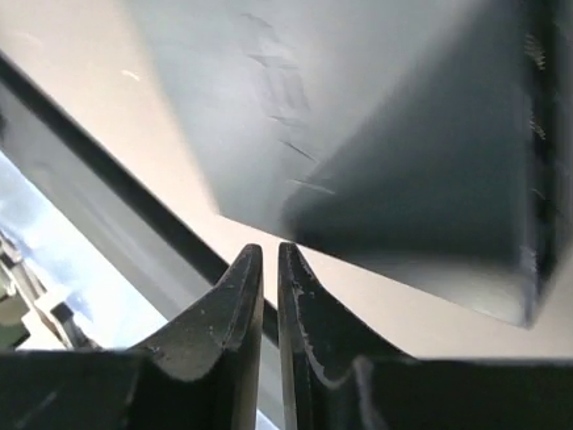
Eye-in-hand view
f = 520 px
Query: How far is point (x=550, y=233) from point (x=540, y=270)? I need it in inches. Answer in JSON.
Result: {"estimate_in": 0.3}
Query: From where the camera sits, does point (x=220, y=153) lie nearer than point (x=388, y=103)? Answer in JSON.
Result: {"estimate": false}
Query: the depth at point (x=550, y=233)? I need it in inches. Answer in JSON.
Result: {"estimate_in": 4.1}
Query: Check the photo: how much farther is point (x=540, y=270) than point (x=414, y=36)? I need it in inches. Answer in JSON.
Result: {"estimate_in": 0.9}
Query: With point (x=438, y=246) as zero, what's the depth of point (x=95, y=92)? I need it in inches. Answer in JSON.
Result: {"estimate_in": 5.2}
